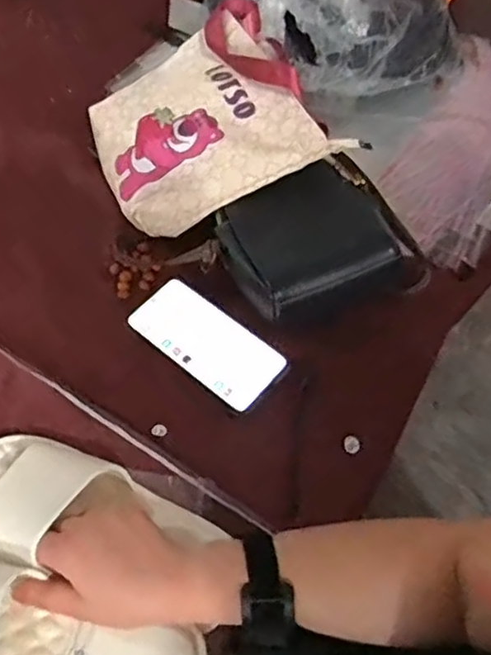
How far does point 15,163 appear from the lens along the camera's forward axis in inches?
31.87

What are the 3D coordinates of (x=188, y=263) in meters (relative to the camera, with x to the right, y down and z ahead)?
(-0.059, -0.067, 0.651)

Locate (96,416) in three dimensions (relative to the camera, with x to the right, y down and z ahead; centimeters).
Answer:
(-13.8, 8.2, 58.9)

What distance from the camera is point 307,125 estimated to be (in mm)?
653

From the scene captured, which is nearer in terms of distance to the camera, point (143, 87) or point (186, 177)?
point (186, 177)

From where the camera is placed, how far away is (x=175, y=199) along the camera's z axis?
0.65m

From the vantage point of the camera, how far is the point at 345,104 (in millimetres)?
824

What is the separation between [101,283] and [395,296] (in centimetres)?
31.8

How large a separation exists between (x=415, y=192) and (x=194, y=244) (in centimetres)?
28.0

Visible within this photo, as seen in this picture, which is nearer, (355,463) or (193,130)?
(355,463)

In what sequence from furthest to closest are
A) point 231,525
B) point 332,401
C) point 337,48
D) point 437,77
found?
point 437,77 → point 337,48 → point 332,401 → point 231,525

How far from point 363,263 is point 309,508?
238mm

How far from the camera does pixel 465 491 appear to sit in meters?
1.31

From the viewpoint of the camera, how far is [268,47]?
0.77m

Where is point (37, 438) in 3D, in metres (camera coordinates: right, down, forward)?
(-0.186, 0.098, 0.572)

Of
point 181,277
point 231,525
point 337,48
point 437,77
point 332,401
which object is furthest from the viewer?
point 437,77

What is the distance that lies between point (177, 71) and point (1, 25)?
1.480 feet

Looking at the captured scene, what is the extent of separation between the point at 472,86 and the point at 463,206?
0.25 meters

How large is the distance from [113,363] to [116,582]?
0.784 feet

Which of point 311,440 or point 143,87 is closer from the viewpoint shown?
point 311,440

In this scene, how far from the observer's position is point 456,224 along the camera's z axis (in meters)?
0.72

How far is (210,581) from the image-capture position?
0.44 meters

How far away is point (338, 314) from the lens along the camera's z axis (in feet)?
2.06
